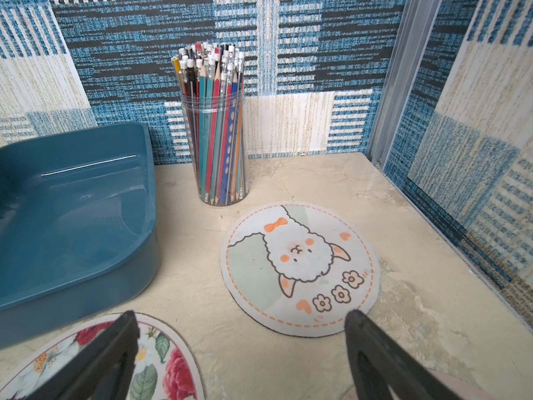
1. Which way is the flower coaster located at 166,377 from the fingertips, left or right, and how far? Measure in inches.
Left 2.4 inches
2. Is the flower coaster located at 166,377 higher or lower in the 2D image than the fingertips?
Lower
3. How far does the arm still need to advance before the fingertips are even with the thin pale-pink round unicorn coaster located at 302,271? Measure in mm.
Roughly 128 millimeters
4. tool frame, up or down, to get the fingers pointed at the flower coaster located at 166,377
Down
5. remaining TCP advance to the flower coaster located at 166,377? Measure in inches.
Roughly 1.6 inches
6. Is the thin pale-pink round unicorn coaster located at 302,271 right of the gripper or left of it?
Right
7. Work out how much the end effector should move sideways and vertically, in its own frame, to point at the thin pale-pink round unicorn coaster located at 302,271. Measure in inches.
Right 2.6 inches, down 3.6 inches
